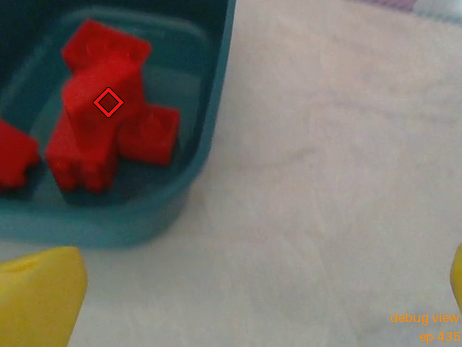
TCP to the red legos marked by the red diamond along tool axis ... 12 centimetres.
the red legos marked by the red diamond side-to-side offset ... Left: 9 centimetres.
